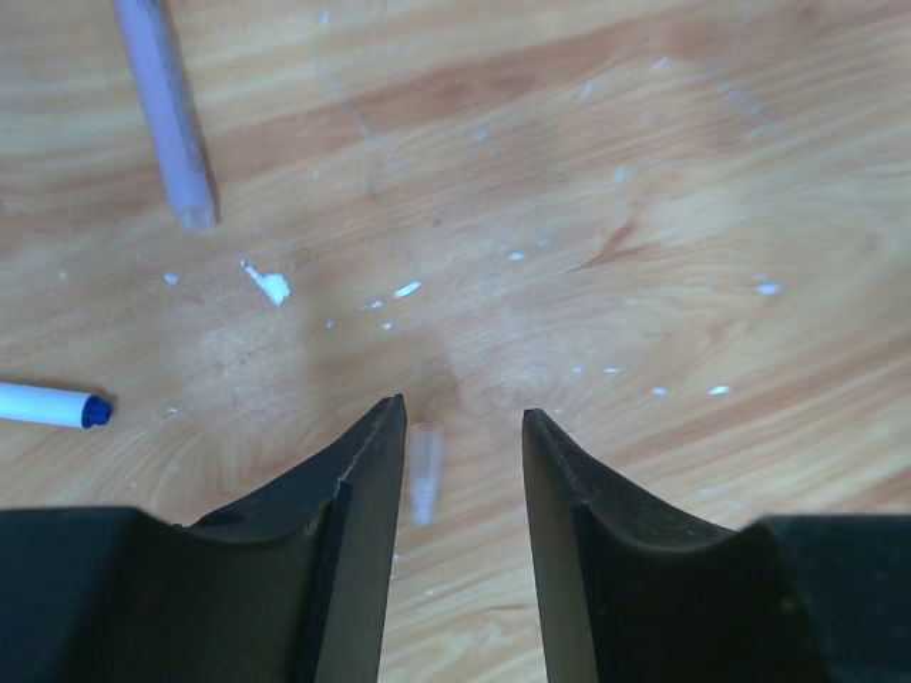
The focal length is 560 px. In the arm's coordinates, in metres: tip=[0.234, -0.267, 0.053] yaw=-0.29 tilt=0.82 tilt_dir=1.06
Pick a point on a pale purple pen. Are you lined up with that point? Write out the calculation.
Pale purple pen: at (168, 107)
Where the gripper would land if it went straight down: (436, 392)
Error right in the image ≈ -0.077 m
Error up in the image ≈ 0.081 m
Image right, in the arm's axes = (cos(yaw), sin(yaw)) = (cos(-0.29), sin(-0.29)) = (0.958, -0.286)
Image up, in the arm's axes = (-sin(yaw), cos(yaw)) = (0.286, 0.958)
Move = error right × image right + error up × image up = -0.077 × (0.958, -0.286) + 0.081 × (0.286, 0.958) = (-0.051, 0.100) m
New position = tip + move = (0.234, -0.267) + (-0.051, 0.100) = (0.183, -0.167) m
Length of the move = √((-0.051)² + 0.100²) = 0.112 m
Lined up (within 0.02 m)? 0.112 ≥ 0.02, so no
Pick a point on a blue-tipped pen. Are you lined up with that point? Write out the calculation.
Blue-tipped pen: at (50, 407)
Where the gripper would land if it went straight down: (436, 392)
Error right in the image ≈ -0.111 m
Error up in the image ≈ -0.002 m
Image right, in the arm's axes = (cos(yaw), sin(yaw)) = (cos(-0.29), sin(-0.29)) = (0.958, -0.286)
Image up, in the arm's axes = (-sin(yaw), cos(yaw)) = (0.286, 0.958)
Move = error right × image right + error up × image up = -0.111 × (0.958, -0.286) + (-0.002) × (0.286, 0.958) = (-0.107, 0.030) m
New position = tip + move = (0.234, -0.267) + (-0.107, 0.030) = (0.127, -0.237) m
Length of the move = √((-0.107)² + 0.030²) = 0.111 m
Lined up (within 0.02 m)? 0.111 ≥ 0.02, so no
